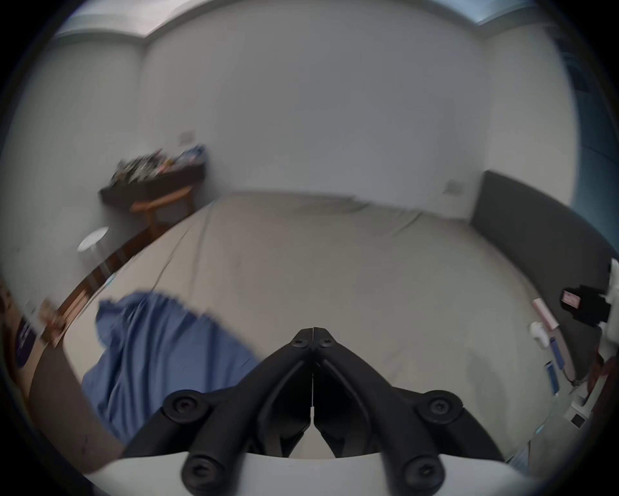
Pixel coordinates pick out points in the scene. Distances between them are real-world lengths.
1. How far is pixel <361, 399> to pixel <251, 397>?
3.8 centimetres
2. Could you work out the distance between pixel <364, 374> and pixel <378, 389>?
1.0 centimetres
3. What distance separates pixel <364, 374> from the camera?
6.1 centimetres
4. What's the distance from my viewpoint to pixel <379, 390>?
5.0 centimetres
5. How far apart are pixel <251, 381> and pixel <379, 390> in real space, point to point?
4.7 centimetres
